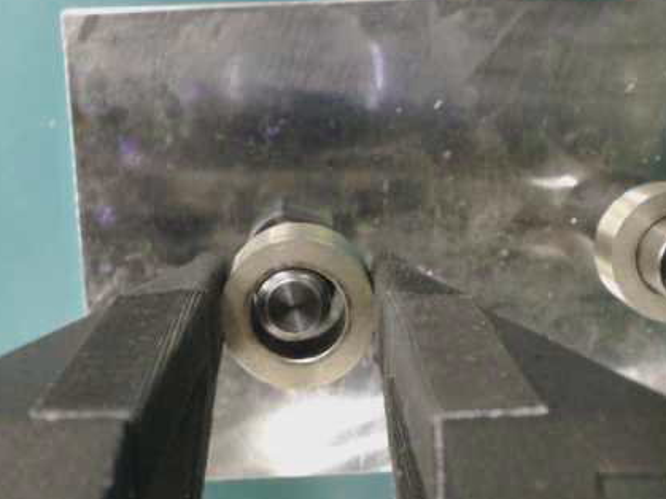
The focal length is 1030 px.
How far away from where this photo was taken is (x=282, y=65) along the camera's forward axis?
20.5 cm

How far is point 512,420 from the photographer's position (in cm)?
9.0

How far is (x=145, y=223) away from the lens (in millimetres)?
209

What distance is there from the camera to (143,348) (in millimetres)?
109

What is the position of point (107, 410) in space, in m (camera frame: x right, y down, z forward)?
(-0.020, 0.015, 0.093)

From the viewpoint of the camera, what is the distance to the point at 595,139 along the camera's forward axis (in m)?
0.210

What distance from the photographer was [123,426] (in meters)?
0.093

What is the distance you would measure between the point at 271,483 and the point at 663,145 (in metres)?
0.117

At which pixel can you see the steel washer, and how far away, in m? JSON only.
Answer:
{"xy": [296, 310], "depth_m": 0.154}

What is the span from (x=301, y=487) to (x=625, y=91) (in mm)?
116

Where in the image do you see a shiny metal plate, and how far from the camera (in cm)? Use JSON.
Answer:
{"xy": [447, 89], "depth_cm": 20.8}

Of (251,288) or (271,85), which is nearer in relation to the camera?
(251,288)

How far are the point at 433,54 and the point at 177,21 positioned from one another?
0.168 feet

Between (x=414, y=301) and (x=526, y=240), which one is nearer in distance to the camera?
(x=414, y=301)

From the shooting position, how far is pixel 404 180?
21.0cm

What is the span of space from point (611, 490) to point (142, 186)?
0.477 ft

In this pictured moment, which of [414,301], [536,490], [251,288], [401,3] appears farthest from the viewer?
[401,3]

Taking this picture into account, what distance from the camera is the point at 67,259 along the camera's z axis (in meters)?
0.235

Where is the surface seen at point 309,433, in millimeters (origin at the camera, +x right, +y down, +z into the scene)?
(-5, 39, 218)
